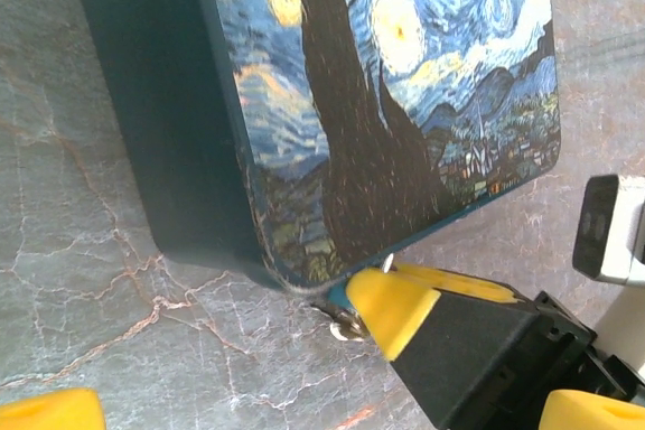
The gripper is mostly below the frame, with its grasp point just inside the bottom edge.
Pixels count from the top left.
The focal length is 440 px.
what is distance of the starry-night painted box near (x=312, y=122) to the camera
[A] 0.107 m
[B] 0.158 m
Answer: A
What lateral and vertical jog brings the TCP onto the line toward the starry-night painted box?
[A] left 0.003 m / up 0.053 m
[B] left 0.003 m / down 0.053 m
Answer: A
